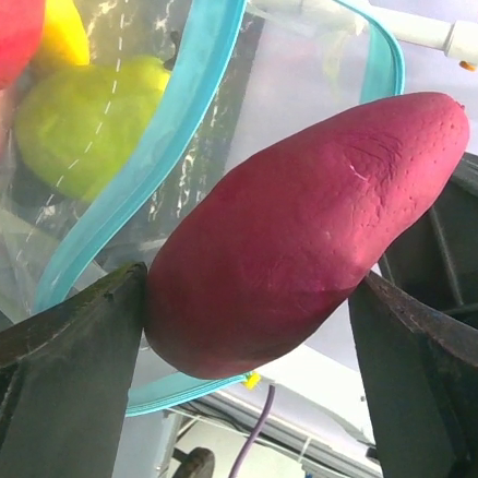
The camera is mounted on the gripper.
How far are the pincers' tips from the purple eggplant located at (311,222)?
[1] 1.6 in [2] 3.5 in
[1] 1.6 in
